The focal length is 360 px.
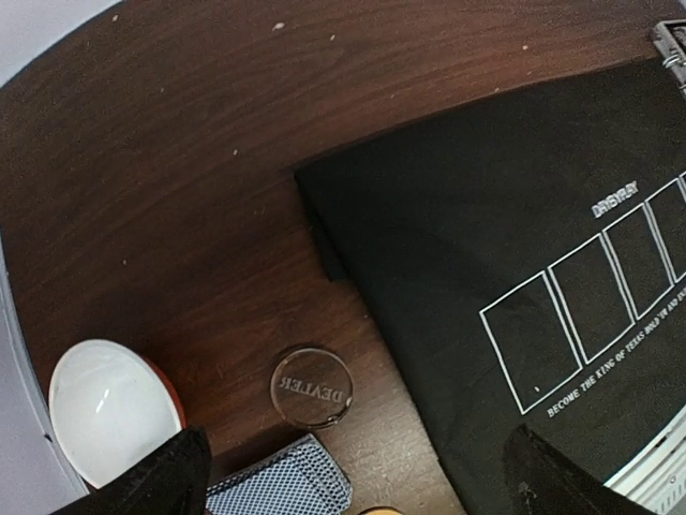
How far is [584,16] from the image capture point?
1.031 ft

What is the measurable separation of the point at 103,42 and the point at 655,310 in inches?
25.64

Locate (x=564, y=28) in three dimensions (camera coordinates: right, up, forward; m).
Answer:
(0.247, 0.280, 0.308)

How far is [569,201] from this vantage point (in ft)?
0.911

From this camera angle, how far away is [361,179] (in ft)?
0.860

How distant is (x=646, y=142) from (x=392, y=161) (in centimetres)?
29.8

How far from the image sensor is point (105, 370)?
0.704ft

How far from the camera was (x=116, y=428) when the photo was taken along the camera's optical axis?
21.4 cm

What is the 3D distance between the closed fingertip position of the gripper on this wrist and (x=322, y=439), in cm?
17.7

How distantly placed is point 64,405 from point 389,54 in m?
0.396

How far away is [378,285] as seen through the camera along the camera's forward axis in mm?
252

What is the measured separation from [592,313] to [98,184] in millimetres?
455

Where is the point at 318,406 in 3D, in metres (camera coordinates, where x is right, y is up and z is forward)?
(-0.025, -0.102, 0.253)

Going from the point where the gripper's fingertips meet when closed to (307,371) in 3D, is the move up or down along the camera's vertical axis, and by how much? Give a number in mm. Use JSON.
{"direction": "down", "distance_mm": 24}

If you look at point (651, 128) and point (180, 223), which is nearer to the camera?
point (180, 223)

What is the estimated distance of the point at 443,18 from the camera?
297mm

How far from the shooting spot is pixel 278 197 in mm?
269

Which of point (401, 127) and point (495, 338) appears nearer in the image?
point (495, 338)

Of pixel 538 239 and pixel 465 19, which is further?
pixel 465 19

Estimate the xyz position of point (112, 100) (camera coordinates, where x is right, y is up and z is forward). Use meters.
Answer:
(-0.236, 0.164, 0.272)

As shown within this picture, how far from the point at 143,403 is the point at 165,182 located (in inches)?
6.92

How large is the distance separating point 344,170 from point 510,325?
0.175 metres

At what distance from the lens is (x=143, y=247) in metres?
0.259

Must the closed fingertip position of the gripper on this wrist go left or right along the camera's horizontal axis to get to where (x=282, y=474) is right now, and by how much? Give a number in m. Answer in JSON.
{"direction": "left", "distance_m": 0.049}

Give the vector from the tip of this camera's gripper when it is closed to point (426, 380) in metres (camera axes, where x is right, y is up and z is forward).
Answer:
(0.052, -0.028, 0.154)
